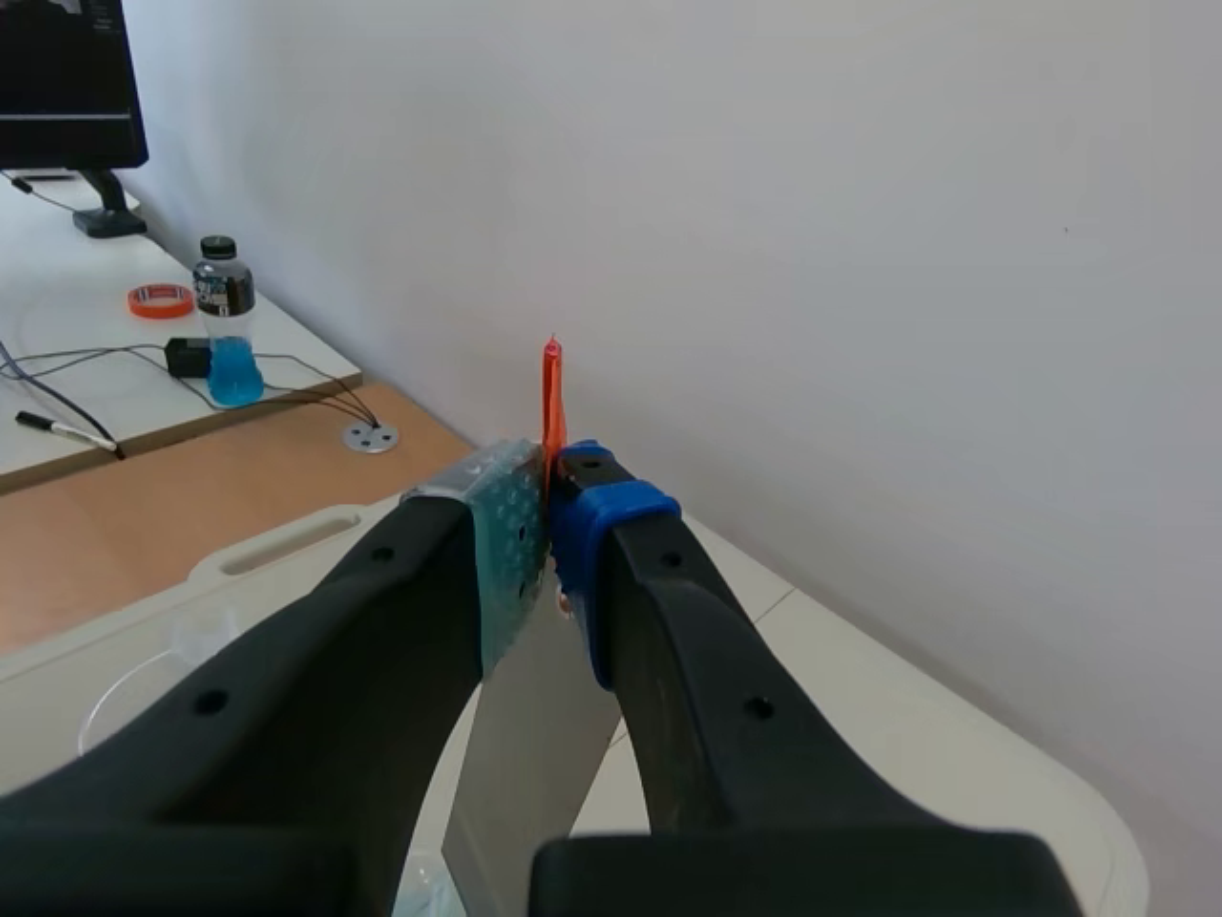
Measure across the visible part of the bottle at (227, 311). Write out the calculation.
Physical size ≈ 23.1 cm
Opposite edges: (216, 235), (241, 405)
Apparent size = √((241 - 216)² + (405 - 235)²) = 172 px
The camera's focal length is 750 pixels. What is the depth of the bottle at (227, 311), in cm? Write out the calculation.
Depth = focal length × physical size / apparent size = 750 × 23.1 / 172 = 100.7 cm
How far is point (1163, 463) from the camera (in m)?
0.524
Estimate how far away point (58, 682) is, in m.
0.419
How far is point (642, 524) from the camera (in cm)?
10.1
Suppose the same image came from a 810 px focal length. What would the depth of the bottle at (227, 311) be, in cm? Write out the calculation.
Depth = focal length × physical size / apparent size = 810 × 23.1 / 172 = 108.8 cm
